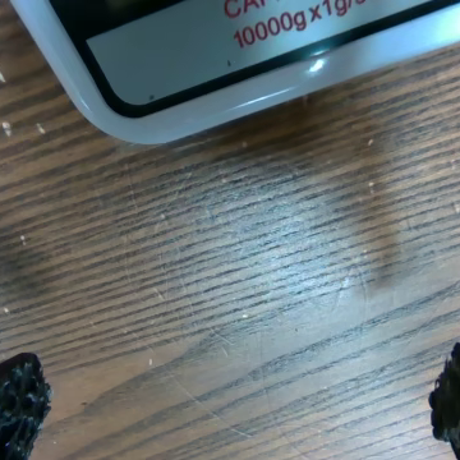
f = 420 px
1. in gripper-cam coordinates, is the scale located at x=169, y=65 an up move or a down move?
up
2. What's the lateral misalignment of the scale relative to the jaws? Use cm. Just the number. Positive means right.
-1.2
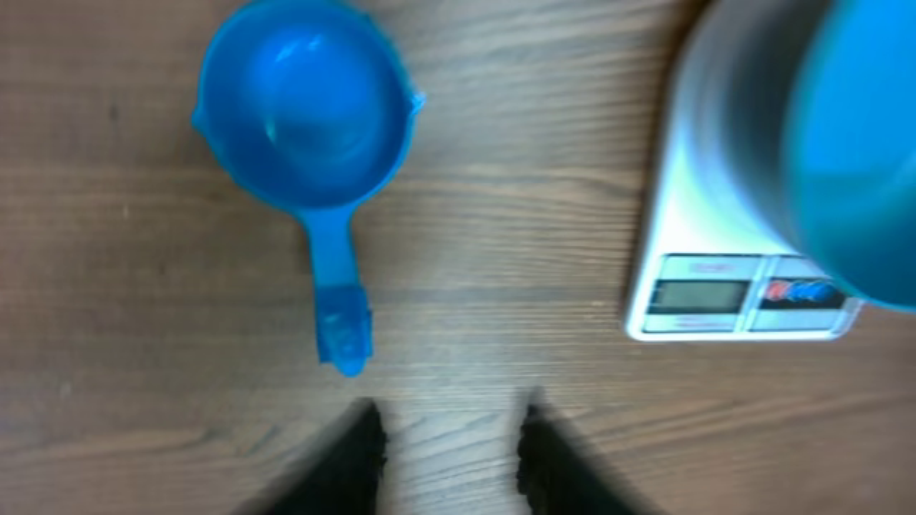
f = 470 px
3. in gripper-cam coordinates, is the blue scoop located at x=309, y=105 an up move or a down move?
up
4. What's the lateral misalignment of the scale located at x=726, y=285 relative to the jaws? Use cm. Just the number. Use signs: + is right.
+16.2
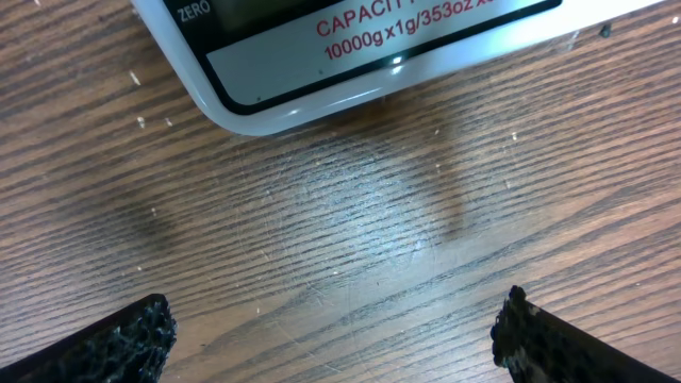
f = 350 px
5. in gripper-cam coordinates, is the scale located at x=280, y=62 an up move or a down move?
up
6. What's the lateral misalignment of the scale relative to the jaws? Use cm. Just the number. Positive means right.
-1.1
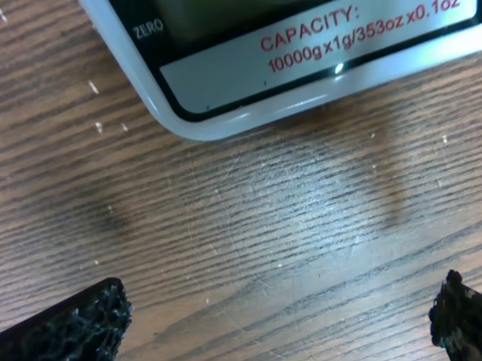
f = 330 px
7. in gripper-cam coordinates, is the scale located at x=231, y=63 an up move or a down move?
up
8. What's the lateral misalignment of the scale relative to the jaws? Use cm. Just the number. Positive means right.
-1.1
